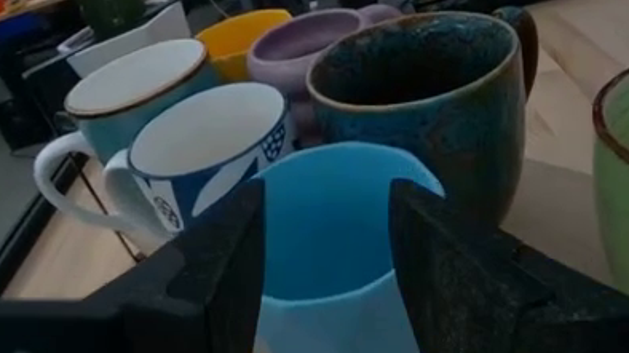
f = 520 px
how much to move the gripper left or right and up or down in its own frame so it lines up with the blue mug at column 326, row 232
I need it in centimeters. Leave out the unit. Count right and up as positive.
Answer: [0.6, -7.3]
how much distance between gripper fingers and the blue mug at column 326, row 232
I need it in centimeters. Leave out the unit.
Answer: 12.7
